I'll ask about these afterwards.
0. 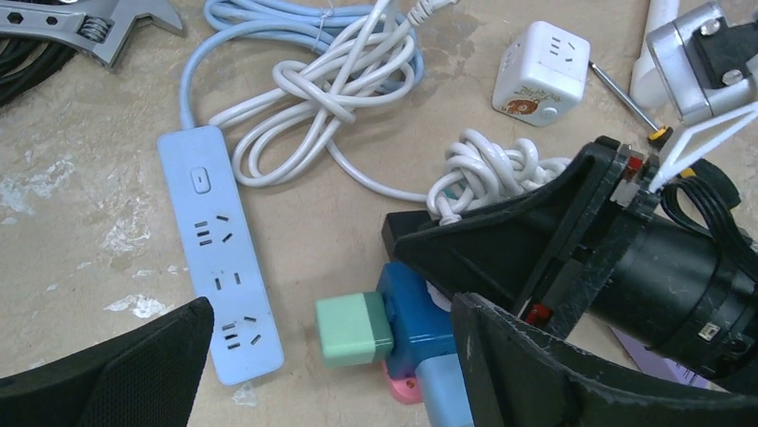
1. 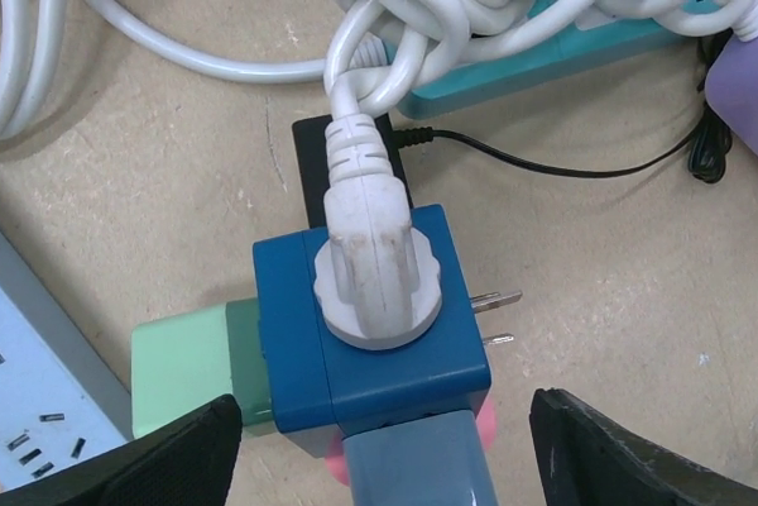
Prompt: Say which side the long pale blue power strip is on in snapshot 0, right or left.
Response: Left

